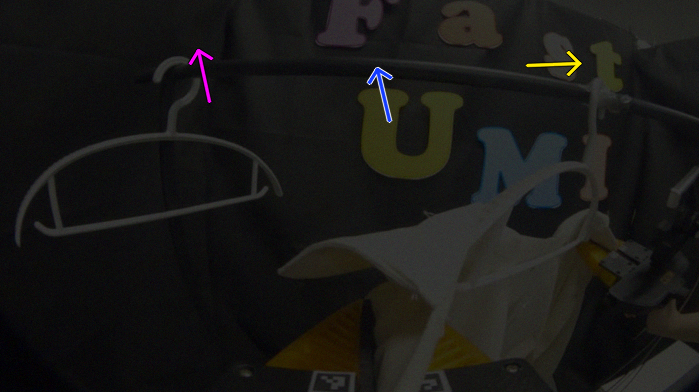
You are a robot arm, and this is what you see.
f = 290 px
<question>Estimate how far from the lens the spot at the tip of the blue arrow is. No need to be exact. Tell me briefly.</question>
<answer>9 inches from the camera.</answer>
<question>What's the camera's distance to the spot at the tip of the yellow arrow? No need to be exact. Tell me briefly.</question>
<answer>It's about 33 inches away.</answer>
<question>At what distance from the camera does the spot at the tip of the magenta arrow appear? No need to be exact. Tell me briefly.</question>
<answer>Its depth is about 34 inches.</answer>
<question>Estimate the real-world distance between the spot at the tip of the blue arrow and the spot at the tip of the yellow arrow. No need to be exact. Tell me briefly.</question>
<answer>~50 inches</answer>
